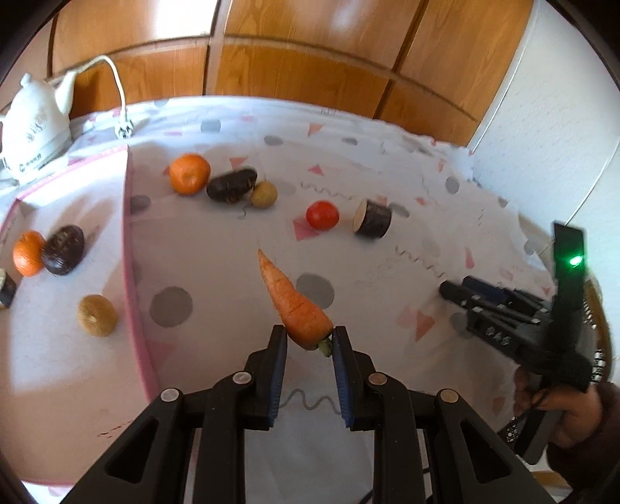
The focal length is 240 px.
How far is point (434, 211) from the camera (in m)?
0.319
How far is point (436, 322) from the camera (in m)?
0.187
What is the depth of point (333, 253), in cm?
20.8
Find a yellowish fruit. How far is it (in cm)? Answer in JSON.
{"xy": [263, 196], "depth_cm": 20.8}
